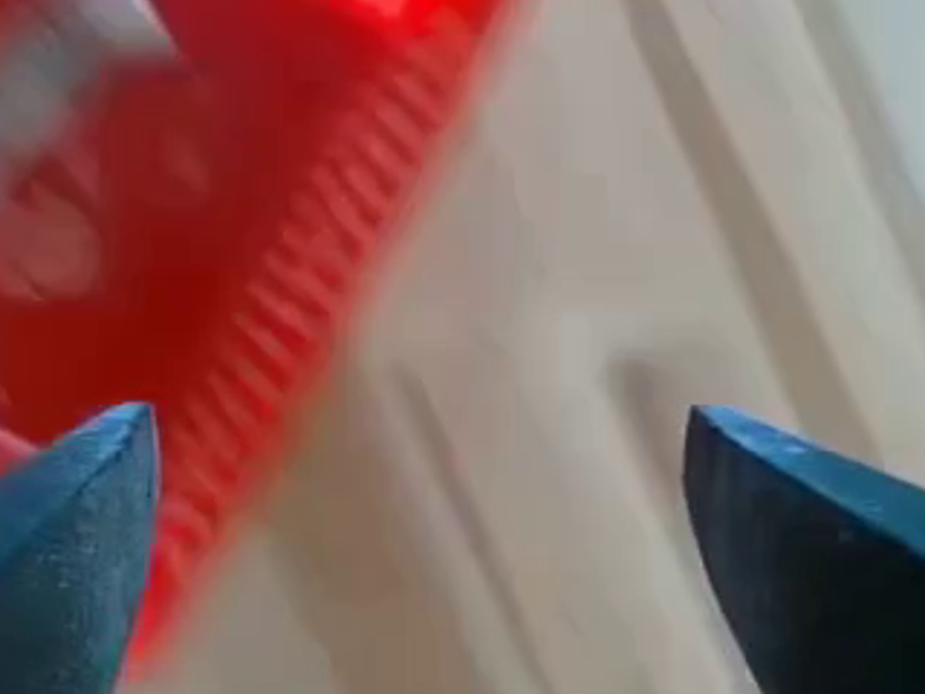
(1) How far am I from the basket at (30,192), measured at the fingertips? Use cm.
Solution: 12.8 cm
